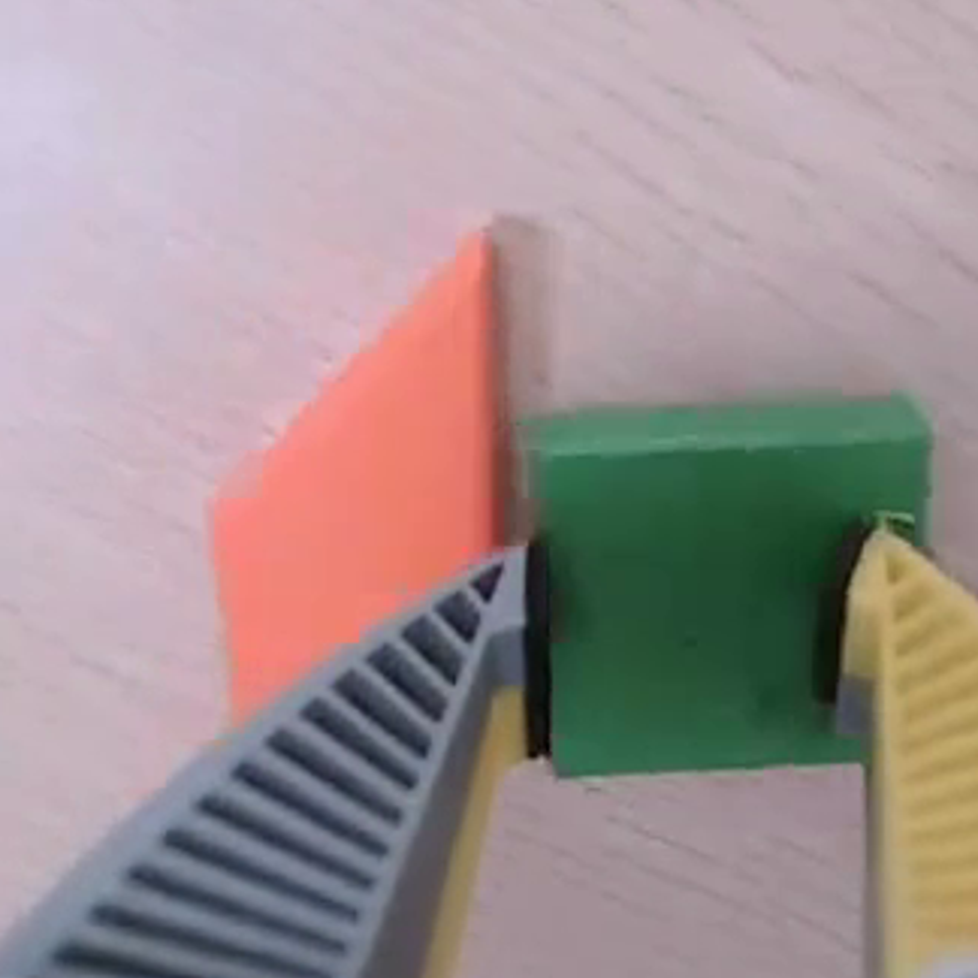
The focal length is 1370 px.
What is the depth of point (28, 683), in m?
0.13
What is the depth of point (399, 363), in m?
0.12
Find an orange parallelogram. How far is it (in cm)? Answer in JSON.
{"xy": [363, 508], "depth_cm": 12.0}
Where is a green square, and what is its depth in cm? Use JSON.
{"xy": [692, 523], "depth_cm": 11.6}
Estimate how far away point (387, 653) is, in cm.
10.8
